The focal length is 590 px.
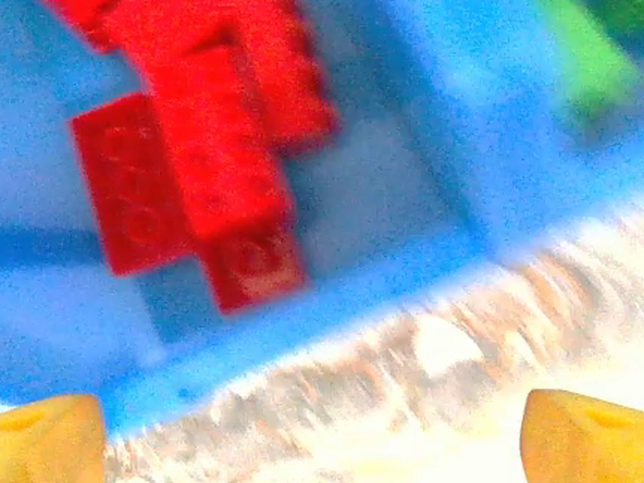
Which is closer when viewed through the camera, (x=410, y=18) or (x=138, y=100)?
(x=410, y=18)

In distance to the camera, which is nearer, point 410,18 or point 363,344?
point 410,18

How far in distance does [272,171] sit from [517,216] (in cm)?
7.8

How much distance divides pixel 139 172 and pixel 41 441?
0.505 ft

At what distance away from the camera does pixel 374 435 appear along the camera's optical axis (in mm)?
226

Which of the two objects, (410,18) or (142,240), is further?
(142,240)

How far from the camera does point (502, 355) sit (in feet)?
0.72

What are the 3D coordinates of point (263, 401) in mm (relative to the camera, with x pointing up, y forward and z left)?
(-62, 233, 23)

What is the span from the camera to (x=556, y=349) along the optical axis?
216mm

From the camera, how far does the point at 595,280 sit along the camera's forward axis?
8.43 inches

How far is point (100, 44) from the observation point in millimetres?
227

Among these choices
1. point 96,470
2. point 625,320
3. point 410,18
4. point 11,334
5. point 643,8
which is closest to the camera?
point 96,470

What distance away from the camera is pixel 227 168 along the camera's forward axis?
0.19 meters

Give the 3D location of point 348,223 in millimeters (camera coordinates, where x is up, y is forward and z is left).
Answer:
(7, 226, -10)

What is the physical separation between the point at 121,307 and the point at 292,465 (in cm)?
8.9

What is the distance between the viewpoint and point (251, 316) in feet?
0.69

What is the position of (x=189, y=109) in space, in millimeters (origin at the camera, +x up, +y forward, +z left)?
(44, 190, 44)

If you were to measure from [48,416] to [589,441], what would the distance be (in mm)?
71

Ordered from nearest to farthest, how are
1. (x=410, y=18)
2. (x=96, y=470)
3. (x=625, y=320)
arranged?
(x=96, y=470) → (x=410, y=18) → (x=625, y=320)

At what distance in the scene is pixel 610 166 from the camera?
0.527ft

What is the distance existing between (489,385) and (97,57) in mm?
206

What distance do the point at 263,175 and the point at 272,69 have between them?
0.04 metres

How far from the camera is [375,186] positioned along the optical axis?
0.738 feet
